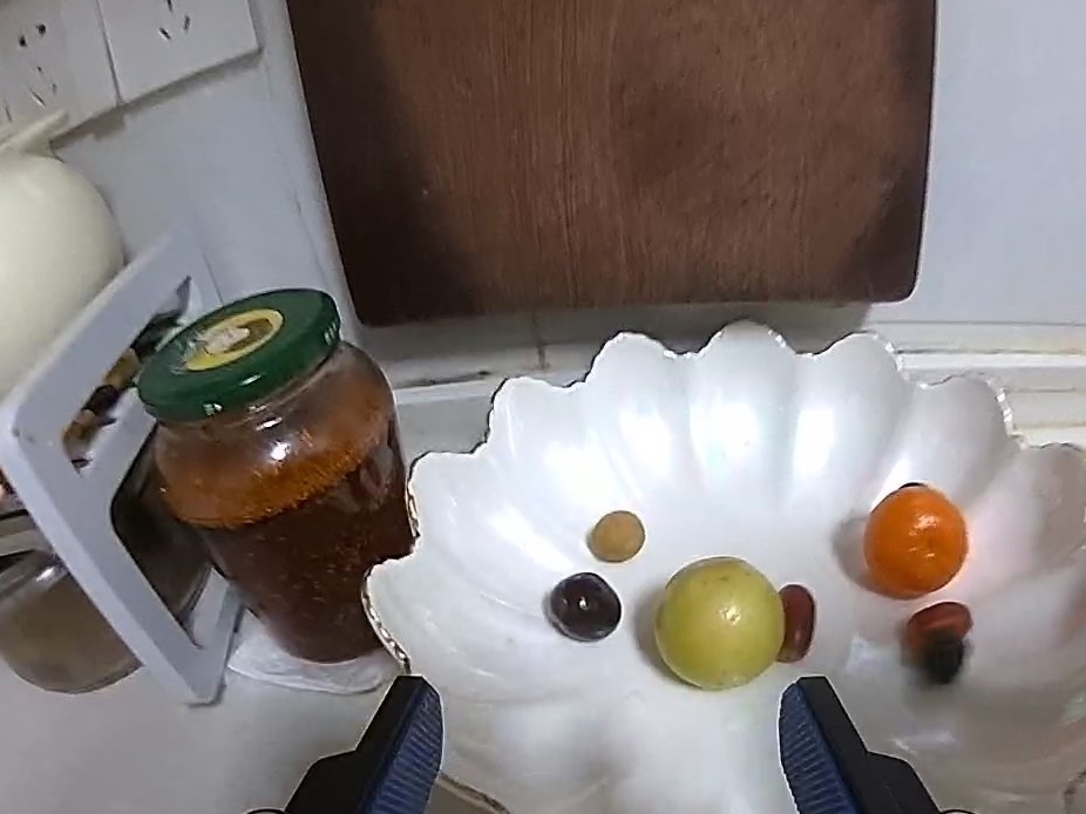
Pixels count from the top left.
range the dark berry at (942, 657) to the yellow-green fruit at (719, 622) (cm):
9.1
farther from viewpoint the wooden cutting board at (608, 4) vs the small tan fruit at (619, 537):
small tan fruit
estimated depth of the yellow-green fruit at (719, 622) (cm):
24.8
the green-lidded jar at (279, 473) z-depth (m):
0.234
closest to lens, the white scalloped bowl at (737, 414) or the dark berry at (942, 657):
dark berry
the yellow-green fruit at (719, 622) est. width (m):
0.048
